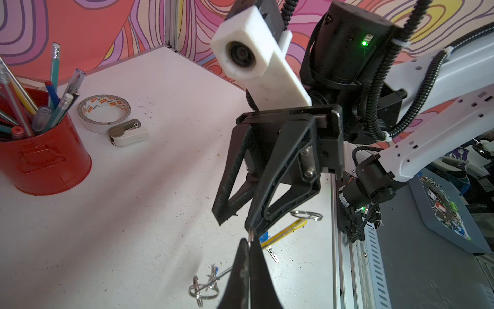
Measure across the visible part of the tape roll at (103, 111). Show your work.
Physical size ≈ 9.3 cm
Edges: (83, 125), (120, 97)
Apparent size = sqrt((120 - 83)^2 + (125 - 97)^2) = 46 px
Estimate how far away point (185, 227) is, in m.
0.307
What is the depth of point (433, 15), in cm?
43.8
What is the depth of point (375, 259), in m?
0.406
